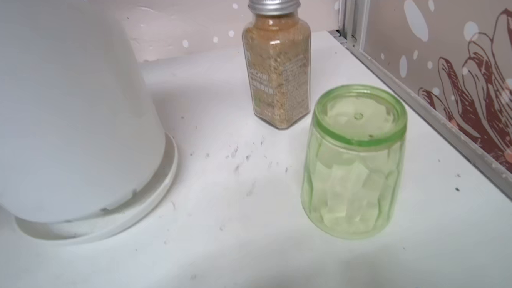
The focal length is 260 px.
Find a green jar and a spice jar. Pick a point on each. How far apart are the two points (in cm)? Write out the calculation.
Green jar: pixel (353, 164), depth ~ 14.6 cm
Spice jar: pixel (276, 38), depth ~ 21.3 cm
Difference in the image plane ~ 10.6 cm
Depth difference = 21.3 - 14.6 = 6.7 cm
Straight-line distance = sqrt(difference in the image plane**2 + depth difference**2) = sqrt(10.6**2 + 6.7**2) = 12.5 cm
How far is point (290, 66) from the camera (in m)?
0.229
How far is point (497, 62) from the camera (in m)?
0.263
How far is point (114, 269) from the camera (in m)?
0.176
